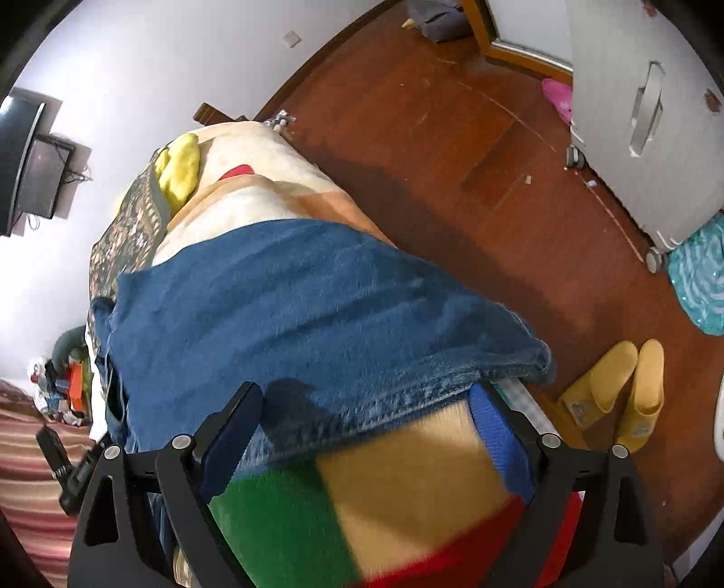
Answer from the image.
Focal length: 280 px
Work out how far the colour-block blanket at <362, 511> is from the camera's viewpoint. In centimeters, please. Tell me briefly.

About 9 cm.

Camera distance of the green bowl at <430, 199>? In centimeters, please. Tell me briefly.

I can't answer that: there isn't a green bowl in the photo.

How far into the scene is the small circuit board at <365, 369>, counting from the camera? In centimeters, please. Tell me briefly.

There isn't a small circuit board in this view.

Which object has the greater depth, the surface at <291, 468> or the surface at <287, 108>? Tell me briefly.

The surface at <287, 108>.

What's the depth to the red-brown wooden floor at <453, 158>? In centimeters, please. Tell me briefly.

About 70 cm from the camera.

